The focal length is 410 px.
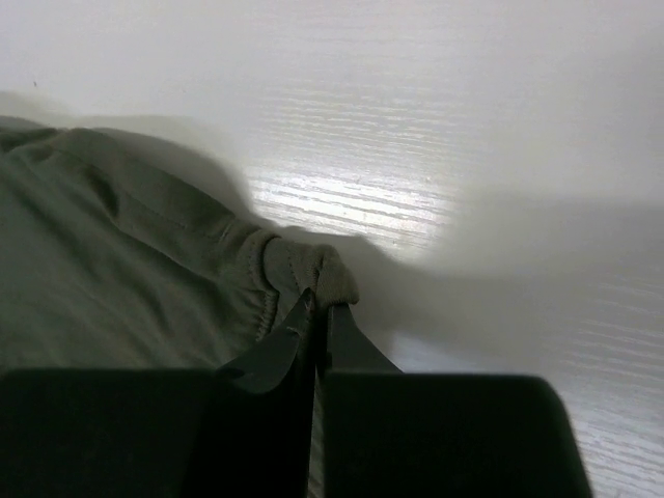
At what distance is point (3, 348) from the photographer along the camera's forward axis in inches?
9.33

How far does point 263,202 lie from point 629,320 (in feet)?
0.45

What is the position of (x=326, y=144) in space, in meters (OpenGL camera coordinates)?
(-0.006, 0.039, -0.156)

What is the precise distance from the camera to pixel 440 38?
0.440 ft

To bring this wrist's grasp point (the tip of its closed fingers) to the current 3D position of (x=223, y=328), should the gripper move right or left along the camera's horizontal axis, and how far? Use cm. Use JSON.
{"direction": "left", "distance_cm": 4.4}

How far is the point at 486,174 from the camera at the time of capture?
0.14 metres

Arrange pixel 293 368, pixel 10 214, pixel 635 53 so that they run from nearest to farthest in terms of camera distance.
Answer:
pixel 293 368, pixel 635 53, pixel 10 214

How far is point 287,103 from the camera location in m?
0.16

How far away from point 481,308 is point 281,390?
100mm

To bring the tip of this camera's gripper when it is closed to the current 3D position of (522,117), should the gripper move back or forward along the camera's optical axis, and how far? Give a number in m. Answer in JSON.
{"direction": "back", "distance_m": 0.021}

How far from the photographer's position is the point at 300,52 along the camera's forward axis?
0.507 feet

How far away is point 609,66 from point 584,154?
0.082ft

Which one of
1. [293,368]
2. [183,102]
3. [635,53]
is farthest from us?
[183,102]

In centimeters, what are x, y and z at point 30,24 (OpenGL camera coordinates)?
(-16.2, 11.6, -21.1)

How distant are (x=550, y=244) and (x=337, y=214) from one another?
0.07 m

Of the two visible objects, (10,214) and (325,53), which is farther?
(10,214)

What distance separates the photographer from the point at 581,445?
136 millimetres

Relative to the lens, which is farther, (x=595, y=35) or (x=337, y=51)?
(x=337, y=51)

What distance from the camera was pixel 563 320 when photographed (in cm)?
13.2

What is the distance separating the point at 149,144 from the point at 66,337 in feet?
0.39

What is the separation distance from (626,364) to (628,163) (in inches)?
2.47

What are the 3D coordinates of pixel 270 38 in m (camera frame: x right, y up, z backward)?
(-0.028, 0.081, -0.159)

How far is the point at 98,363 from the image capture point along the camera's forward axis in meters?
0.21

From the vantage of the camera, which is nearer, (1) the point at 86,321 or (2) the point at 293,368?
(2) the point at 293,368

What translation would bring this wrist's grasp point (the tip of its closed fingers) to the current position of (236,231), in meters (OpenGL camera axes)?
(-0.038, 0.025, -0.019)

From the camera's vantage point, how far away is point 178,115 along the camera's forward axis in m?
0.18

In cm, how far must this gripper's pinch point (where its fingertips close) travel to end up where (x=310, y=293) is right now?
1.1
